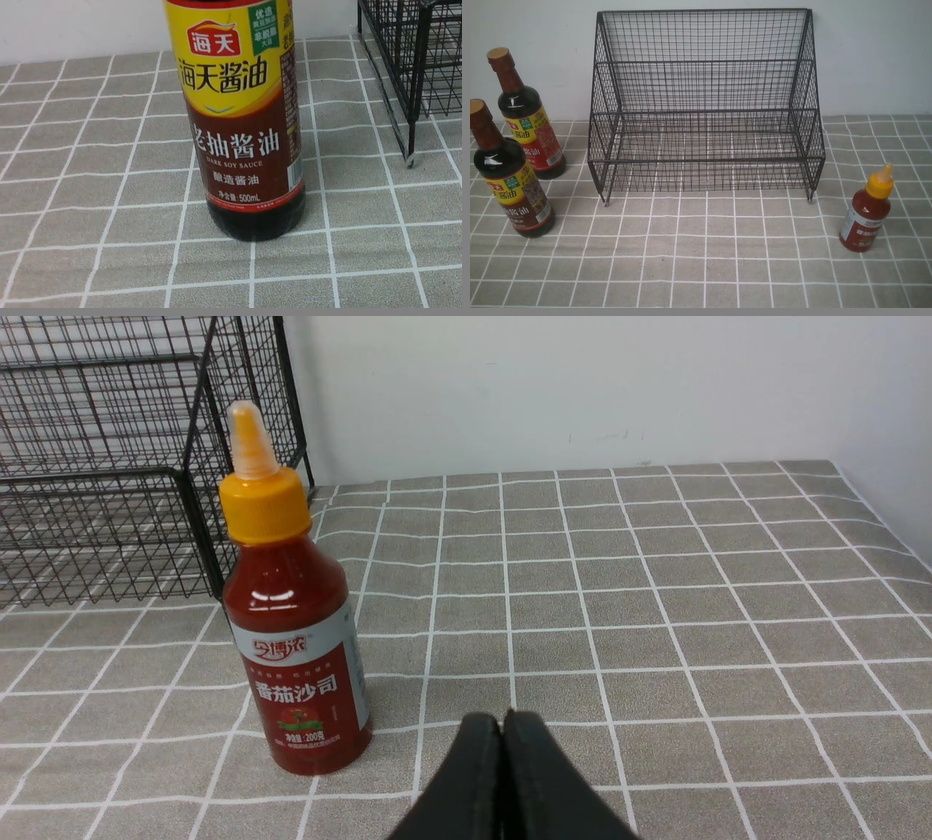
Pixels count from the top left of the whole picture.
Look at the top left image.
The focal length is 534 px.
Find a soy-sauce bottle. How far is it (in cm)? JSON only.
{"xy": [244, 118], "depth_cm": 28.1}
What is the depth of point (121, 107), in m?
0.502
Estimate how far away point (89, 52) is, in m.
0.577
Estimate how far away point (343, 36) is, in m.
0.586
